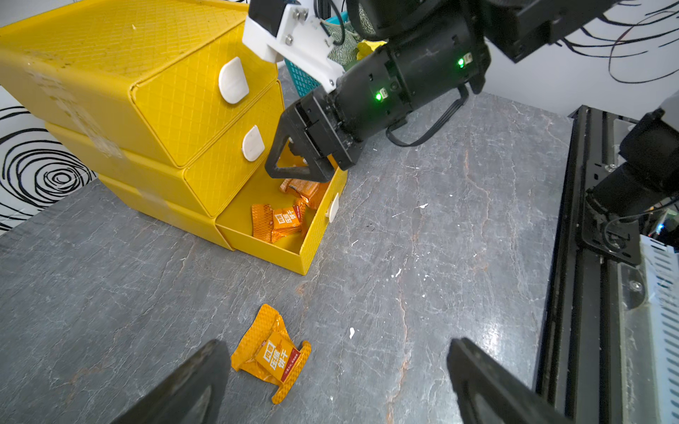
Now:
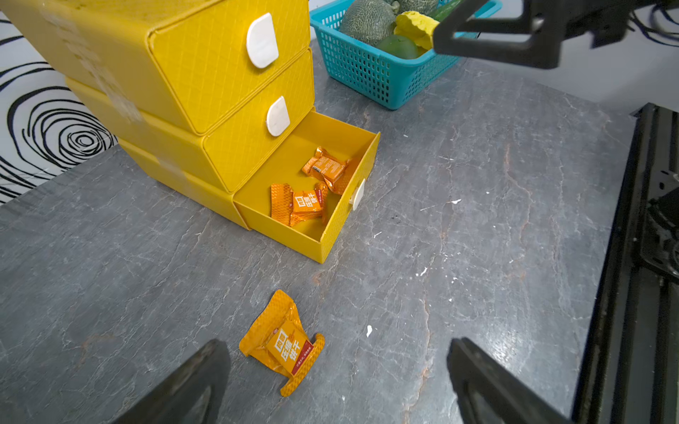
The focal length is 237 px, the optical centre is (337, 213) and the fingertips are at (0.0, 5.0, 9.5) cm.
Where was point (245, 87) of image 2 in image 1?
[220, 121]
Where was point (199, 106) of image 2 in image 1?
[178, 143]
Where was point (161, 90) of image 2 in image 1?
[143, 132]
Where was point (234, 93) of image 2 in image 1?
[210, 128]
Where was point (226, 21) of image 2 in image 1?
[199, 67]
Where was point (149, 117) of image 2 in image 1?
[130, 154]
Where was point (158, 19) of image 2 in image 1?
[138, 72]
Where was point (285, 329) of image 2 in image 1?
[272, 340]
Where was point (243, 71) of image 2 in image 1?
[217, 108]
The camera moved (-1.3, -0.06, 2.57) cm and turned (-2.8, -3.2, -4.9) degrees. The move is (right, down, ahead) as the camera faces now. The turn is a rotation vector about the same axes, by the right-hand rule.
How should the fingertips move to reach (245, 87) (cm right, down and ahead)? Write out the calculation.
Match in image 1: (220, 121)
Lens distortion: small, but non-square pixels can throw off triangulation
Depth by eye: about 22.2 cm
Right of the camera: about -8.6 cm
Down from the camera: about -11.1 cm
From the fingertips = (right, down, depth) - fingertips = (-8.6, -11.1, 22.2) - (0.0, 5.0, 9.5) = (-8.6, -16.1, 12.7) cm
Would the fingertips close on that exact spot? no
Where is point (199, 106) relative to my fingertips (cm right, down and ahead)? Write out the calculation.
Match in image 1: (178, 143)
Lens distortion: small, but non-square pixels can throw off triangulation
Depth by eye: about 18.8 cm
Right of the camera: about -11.0 cm
Down from the camera: about -8.0 cm
From the fingertips = (right, down, depth) - fingertips = (-11.0, -8.0, 18.8) - (0.0, 5.0, 9.5) = (-11.0, -13.0, 9.3) cm
Would the fingertips close on that exact spot? no
